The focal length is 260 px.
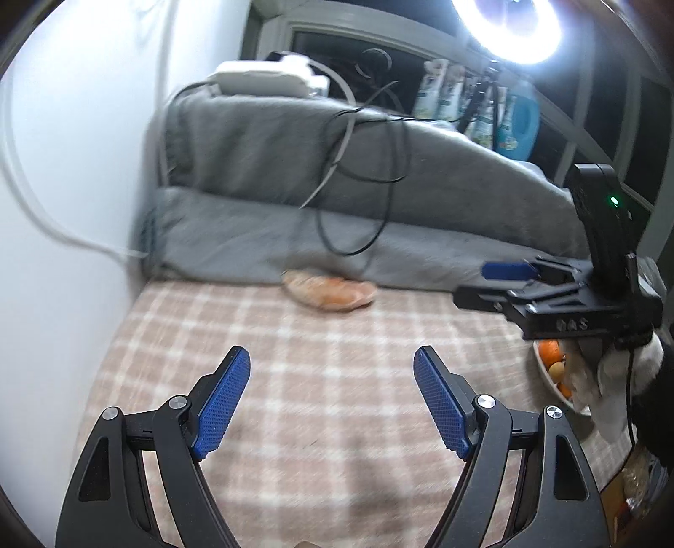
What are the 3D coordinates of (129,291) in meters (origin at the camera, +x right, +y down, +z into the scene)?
(-0.236, 0.014, 0.236)

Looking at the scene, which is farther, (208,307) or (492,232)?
(492,232)

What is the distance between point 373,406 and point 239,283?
193 mm

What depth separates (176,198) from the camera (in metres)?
0.248

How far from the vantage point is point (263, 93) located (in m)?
0.251

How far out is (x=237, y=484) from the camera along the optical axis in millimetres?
130

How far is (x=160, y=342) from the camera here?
0.205 metres

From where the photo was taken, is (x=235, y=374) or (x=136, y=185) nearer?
(x=235, y=374)

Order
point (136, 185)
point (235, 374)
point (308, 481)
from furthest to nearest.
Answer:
point (136, 185) → point (308, 481) → point (235, 374)

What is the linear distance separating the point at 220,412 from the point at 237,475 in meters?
0.109

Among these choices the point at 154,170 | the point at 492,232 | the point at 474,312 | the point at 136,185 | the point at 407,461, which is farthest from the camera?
the point at 492,232

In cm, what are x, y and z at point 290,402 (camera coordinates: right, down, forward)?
(-3.4, 9.9, 19.2)

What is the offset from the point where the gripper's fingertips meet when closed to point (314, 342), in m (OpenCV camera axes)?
(-0.017, 0.025, 0.115)

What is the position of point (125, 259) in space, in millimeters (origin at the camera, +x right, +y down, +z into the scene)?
(-232, -24, 224)

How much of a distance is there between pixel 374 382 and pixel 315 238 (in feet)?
0.555

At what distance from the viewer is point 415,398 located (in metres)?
0.212

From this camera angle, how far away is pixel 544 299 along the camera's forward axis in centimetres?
12.3

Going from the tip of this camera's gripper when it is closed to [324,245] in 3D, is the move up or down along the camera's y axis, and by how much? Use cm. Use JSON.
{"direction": "up", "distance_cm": 7.5}

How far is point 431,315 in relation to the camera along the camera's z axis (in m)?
0.302

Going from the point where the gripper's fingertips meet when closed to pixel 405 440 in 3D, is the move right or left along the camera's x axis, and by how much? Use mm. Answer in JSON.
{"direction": "right", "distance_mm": 61}

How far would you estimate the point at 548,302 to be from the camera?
0.120 meters

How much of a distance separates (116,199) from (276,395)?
25.1 centimetres

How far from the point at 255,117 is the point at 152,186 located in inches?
6.08

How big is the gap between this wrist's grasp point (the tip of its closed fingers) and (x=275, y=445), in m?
0.101

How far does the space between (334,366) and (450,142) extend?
0.290 metres

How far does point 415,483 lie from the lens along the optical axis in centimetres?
14.7

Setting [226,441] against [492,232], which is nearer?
[226,441]
